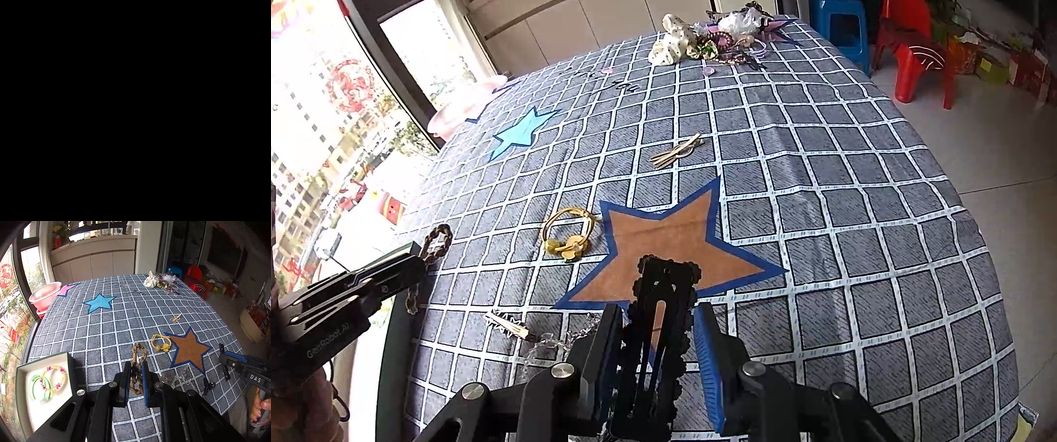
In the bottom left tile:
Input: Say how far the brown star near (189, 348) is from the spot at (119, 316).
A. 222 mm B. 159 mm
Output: A
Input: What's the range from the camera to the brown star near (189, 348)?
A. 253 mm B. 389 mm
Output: A
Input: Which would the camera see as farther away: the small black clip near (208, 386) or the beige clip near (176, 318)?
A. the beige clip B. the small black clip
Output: A
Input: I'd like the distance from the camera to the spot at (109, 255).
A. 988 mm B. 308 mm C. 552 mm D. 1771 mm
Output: A
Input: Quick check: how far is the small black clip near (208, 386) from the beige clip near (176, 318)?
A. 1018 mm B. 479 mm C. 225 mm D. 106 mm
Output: C
